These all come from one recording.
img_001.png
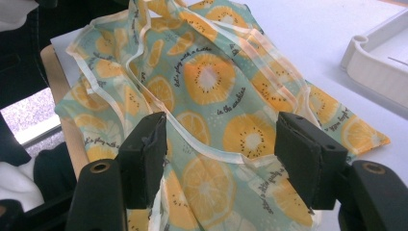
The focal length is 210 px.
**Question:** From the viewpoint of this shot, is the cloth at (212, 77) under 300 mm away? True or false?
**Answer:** True.

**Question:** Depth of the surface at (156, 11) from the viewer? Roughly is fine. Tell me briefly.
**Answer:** 219 mm from the camera.

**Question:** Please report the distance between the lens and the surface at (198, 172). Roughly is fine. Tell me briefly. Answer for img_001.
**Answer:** Around 157 mm.

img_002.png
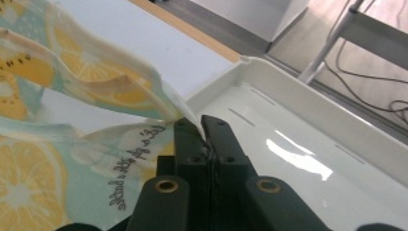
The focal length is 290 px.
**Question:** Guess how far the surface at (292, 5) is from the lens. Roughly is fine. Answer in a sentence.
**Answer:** The surface at (292, 5) sits about 1596 mm away.

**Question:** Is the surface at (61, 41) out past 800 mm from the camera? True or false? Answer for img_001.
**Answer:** False.

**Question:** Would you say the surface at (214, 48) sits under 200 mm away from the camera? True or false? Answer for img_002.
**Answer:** False.

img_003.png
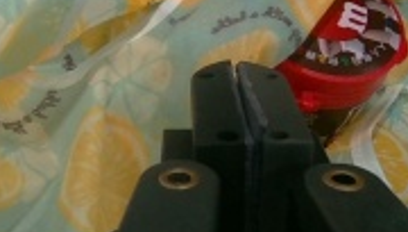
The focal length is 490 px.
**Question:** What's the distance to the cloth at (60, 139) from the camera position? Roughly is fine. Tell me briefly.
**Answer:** Approximately 180 mm.

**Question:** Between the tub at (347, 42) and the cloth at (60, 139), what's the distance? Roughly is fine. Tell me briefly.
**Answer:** Estimated: 110 mm.

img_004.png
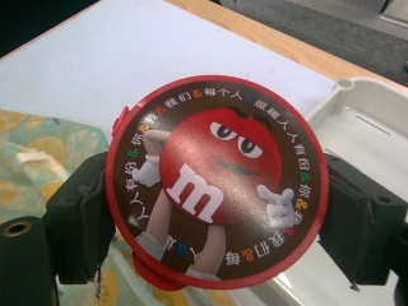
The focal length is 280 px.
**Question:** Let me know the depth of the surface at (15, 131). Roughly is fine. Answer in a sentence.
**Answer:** The camera is 272 mm from the surface at (15, 131).

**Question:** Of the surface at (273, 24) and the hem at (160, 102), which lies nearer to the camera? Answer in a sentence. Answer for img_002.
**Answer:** I'd say the hem at (160, 102).

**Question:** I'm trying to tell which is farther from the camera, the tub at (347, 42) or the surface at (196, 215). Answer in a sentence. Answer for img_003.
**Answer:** The tub at (347, 42) lies farther out.

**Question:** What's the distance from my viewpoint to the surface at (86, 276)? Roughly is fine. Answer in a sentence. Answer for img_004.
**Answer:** The depth is 69 mm.

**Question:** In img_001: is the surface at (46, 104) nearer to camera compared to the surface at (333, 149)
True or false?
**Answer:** False.

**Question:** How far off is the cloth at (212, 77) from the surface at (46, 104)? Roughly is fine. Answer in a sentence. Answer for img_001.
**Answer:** The distance is about 1439 mm.

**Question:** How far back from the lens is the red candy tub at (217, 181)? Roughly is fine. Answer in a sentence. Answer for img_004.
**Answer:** I'd say 78 mm.

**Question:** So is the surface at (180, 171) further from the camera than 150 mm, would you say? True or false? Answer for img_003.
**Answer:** False.

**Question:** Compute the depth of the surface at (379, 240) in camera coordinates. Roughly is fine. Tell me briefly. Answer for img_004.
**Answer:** Close to 71 mm.

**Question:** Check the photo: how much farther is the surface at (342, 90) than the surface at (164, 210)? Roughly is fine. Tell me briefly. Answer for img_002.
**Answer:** Estimated 1623 mm.

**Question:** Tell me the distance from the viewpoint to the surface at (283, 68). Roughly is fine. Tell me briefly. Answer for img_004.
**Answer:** 333 mm from the camera.

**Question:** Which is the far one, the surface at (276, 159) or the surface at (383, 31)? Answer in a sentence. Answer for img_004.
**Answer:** That's the surface at (383, 31).

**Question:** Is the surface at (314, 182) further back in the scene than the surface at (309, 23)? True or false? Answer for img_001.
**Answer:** False.

